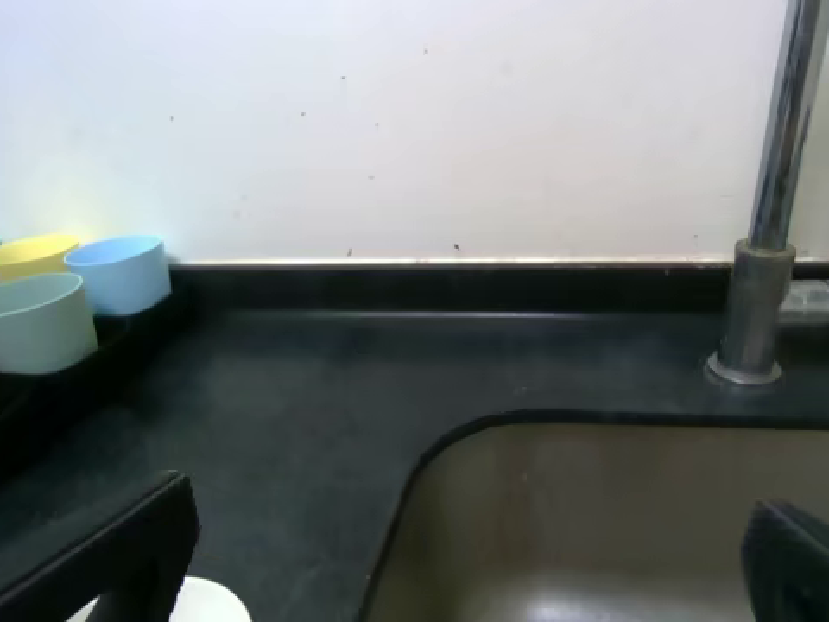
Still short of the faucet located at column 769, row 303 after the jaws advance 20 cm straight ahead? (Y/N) Y
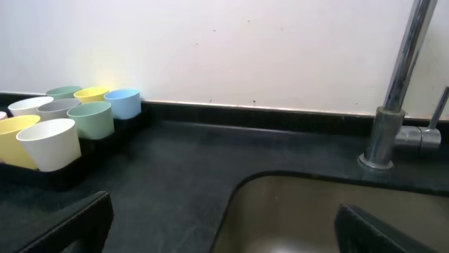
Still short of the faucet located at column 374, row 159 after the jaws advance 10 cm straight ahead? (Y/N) Y
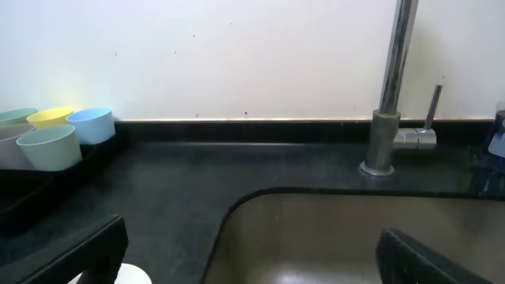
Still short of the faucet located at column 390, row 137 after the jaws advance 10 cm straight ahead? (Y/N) Y
